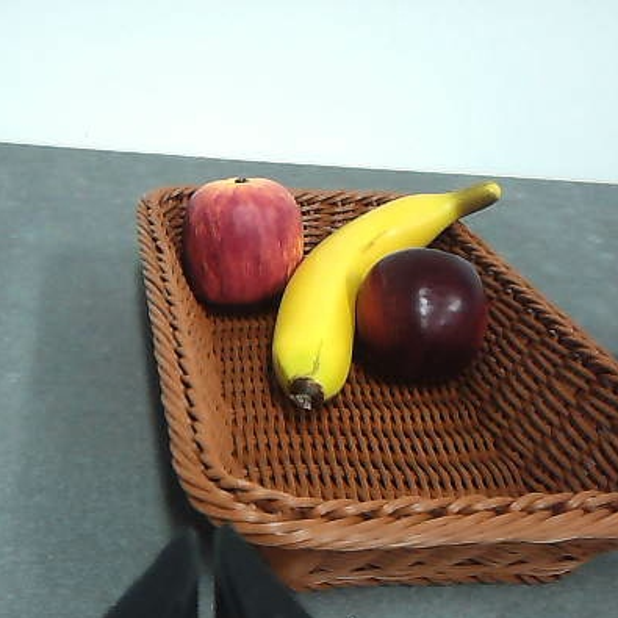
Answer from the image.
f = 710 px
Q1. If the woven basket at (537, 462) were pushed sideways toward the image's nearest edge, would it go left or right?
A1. right

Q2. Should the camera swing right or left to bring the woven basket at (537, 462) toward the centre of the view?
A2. right

